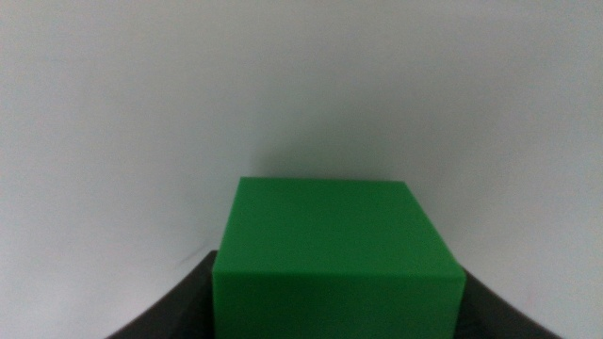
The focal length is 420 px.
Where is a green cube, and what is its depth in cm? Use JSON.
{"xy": [337, 248], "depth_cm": 9.1}
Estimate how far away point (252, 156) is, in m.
0.128
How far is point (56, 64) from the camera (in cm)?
11.7
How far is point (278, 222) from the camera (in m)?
0.101
